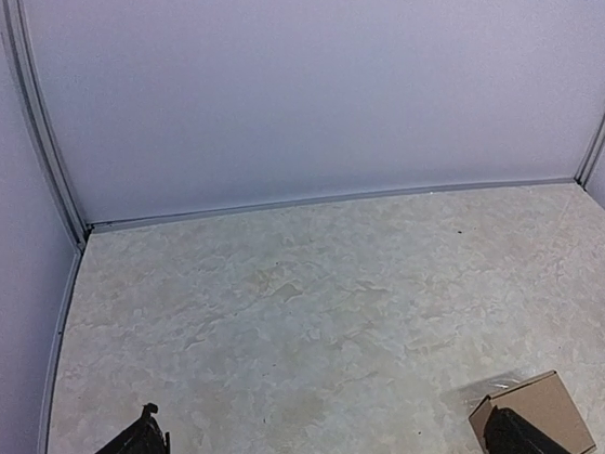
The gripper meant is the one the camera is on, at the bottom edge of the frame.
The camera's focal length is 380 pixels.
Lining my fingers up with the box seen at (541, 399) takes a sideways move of 24.1 cm to the right.
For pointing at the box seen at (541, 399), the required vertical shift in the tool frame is down.
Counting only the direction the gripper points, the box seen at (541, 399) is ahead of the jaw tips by 17.6 cm.
